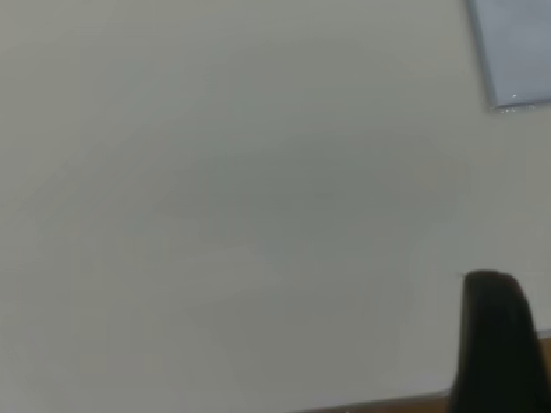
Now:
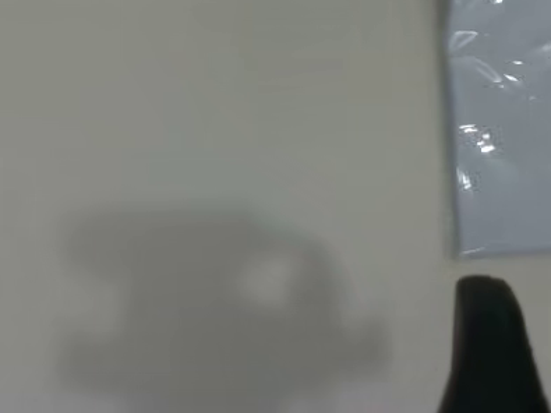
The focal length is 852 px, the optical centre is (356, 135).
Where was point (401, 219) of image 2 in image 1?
[432, 78]
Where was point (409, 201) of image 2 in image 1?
[438, 64]
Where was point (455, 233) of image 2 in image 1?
[482, 87]
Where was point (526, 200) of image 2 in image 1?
[544, 57]
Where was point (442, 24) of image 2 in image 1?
out of view
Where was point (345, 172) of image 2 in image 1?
[379, 45]
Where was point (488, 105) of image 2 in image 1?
out of view
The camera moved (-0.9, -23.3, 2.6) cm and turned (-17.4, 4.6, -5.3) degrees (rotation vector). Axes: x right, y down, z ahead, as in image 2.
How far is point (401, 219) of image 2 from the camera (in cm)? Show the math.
Match in image 1: (432, 78)
Lens distortion: small
Without the rotation = (432, 78) rotated by (17.4, -4.6, 5.3) degrees = (384, -190)
Disparity in y = -190 − 219 = -409 px
Pixels from centre = -190 − 135 = -325 px
Depth = (focal length × move down − pixels from centre × move ahead) / disparity = (852 × (-23.3) − (-325) × 2.6) / (-409) = (-19851.6 − (-845)) / (-409) = -19006.6 / (-409) = 46.5 cm
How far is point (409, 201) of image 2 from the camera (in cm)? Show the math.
Match in image 1: (438, 64)
Lens distortion: small
Without the rotation = (438, 64) rotated by (17.4, -4.6, 5.3) degrees = (392, -205)
Disparity in y = -205 − 201 = -406 px
Pixels from centre = -205 − 135 = -340 px
Depth = (focal length × move down − pixels from centre × move ahead) / disparity = (852 × (-23.3) − (-340) × 2.6) / (-406) = (-19851.6 − (-884)) / (-406) = -18967.6 / (-406) = 46.7 cm
